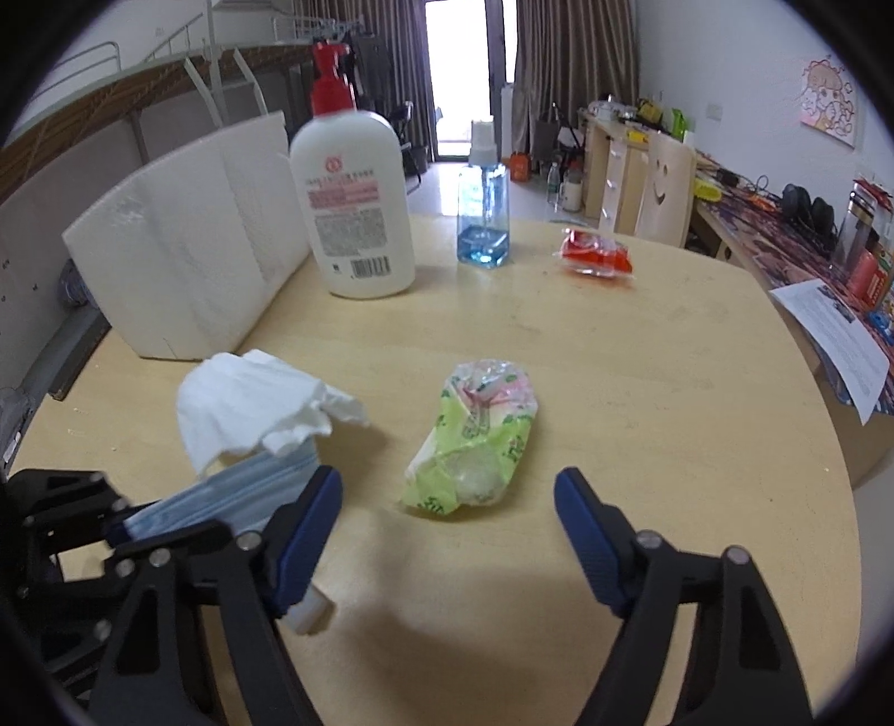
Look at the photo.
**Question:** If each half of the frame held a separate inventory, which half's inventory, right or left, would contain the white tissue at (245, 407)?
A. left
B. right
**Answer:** A

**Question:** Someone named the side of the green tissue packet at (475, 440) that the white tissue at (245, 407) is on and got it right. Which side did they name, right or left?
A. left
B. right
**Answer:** A

